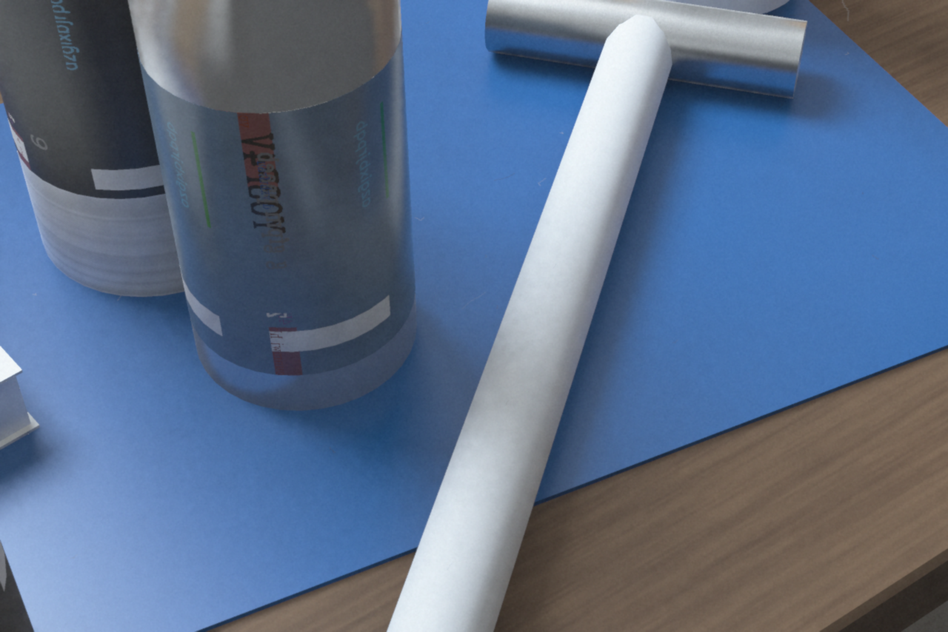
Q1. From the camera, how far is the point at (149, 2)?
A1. 14.6 in.

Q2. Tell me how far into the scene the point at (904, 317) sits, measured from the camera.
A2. 18.8 in.

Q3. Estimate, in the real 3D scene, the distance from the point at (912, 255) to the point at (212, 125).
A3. 9.2 in.

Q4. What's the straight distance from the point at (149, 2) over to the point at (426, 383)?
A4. 5.6 in.

